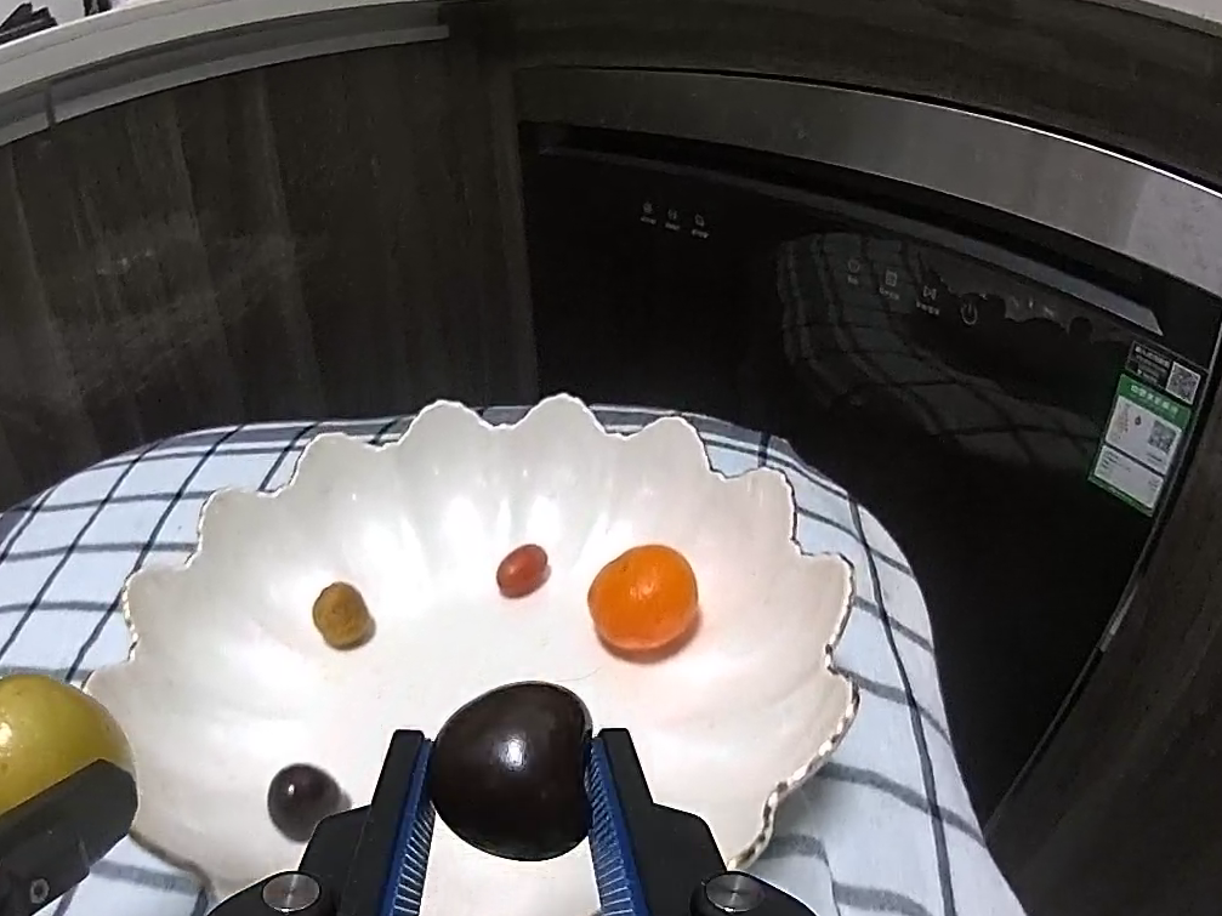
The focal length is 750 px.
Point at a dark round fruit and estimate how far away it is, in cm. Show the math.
Location: (507, 762)
Edges: (508, 858), (510, 684)
Size in pixels = √((510 − 508)² + (858 − 684)²) = 174 px
Physical size ≈ 2.8 cm
Depth = focal length × physical size / size in pixels = 750 × 2.8 / 174 = 12.1 cm
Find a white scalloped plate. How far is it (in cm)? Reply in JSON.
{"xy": [231, 690], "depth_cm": 30.7}
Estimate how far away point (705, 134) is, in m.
0.448
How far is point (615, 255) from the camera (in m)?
0.596
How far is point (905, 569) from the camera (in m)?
0.348
